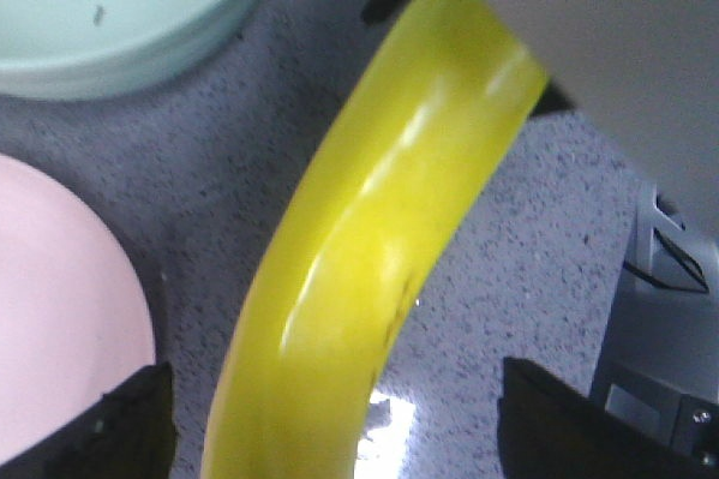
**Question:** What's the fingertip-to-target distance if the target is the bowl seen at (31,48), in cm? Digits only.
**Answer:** 24.1

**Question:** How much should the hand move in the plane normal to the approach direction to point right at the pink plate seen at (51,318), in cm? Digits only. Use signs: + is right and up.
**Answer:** -12.2, -4.2

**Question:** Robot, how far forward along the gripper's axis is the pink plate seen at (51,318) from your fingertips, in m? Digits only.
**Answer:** 0.140

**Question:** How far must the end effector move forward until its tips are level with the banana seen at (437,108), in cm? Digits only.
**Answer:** 4.0

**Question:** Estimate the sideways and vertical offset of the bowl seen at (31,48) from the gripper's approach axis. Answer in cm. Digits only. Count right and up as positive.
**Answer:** -13.3, 6.8

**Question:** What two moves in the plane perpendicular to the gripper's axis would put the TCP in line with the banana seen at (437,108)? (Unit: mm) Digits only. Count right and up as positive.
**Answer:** 24, 58

